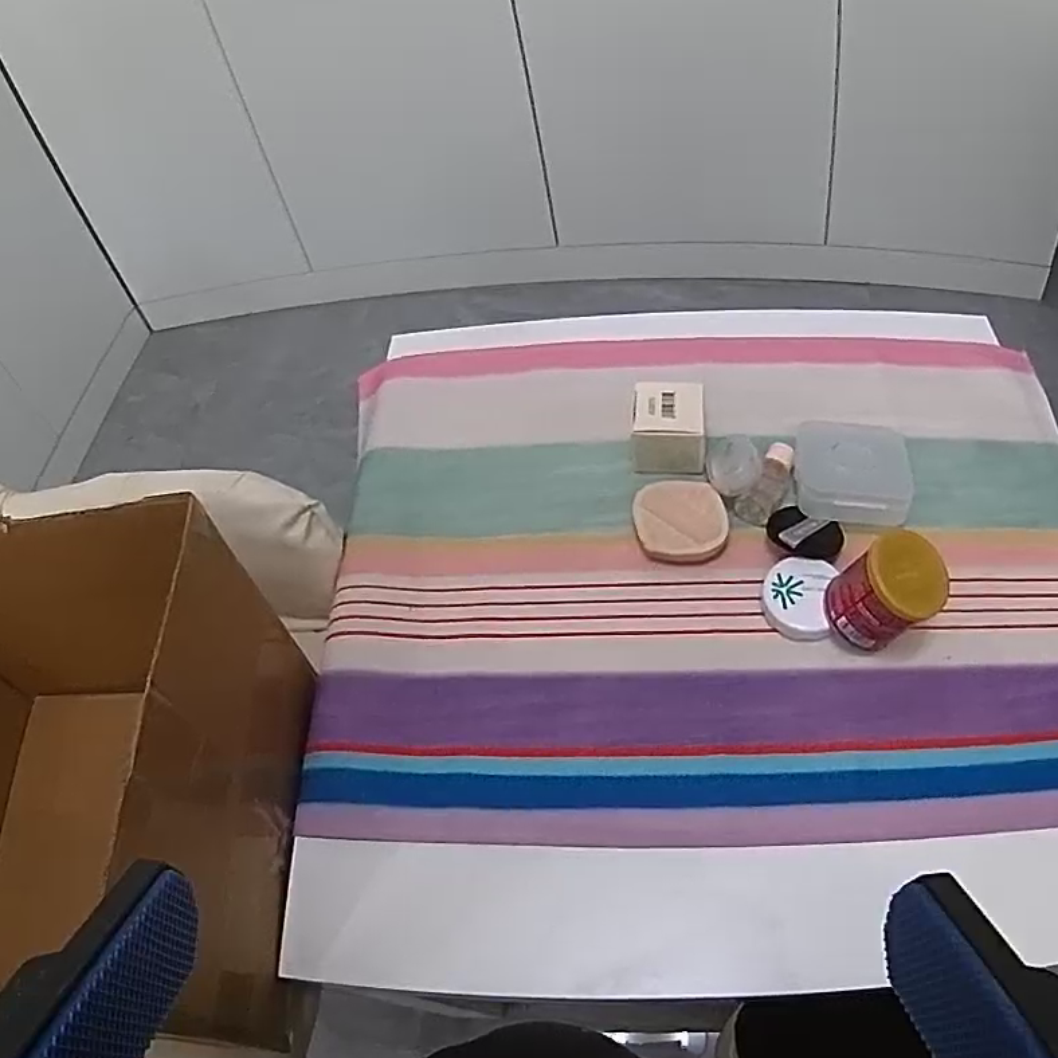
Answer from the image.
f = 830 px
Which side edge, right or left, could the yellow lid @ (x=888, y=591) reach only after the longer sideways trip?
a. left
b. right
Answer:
a
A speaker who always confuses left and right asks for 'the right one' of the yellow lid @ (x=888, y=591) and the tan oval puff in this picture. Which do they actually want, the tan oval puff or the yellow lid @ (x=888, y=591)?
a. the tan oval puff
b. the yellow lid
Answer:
a
